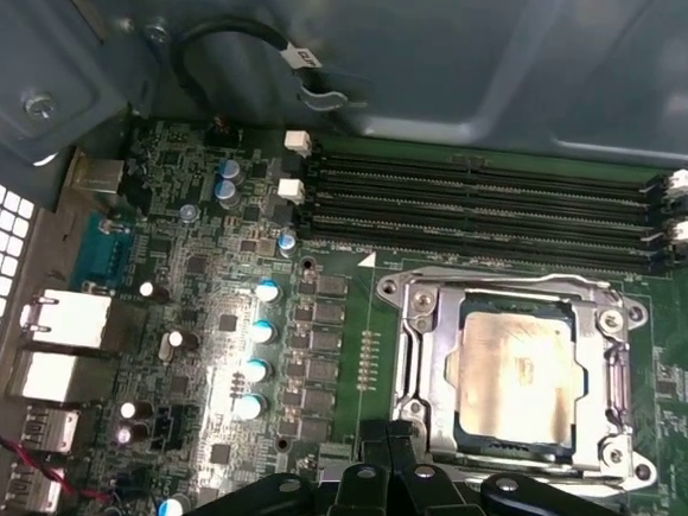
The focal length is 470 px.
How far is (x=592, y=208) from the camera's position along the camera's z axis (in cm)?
18.4

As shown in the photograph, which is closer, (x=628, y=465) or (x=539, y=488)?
(x=539, y=488)

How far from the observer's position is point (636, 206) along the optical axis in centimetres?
18.3

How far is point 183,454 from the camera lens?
0.17 m

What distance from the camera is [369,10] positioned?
0.14 meters

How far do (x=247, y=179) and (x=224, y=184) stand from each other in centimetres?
1.3

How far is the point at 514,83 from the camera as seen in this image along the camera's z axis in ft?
0.52

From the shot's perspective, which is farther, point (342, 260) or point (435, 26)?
point (342, 260)

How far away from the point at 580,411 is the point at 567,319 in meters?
0.03

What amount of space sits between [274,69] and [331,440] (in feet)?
0.43

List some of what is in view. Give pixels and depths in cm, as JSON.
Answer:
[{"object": "silvery cpu cover", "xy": [603, 368], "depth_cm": 16.5}]

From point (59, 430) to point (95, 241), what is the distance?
0.218ft

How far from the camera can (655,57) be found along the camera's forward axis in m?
0.14

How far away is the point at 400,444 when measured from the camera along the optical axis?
0.14m

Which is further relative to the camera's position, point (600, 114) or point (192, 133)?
point (192, 133)

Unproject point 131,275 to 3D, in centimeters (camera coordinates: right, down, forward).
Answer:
(-8.2, 0.7, 18.2)

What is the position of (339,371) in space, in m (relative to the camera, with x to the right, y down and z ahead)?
(-0.001, 0.042, 0.172)

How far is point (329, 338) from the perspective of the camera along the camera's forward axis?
6.64 inches
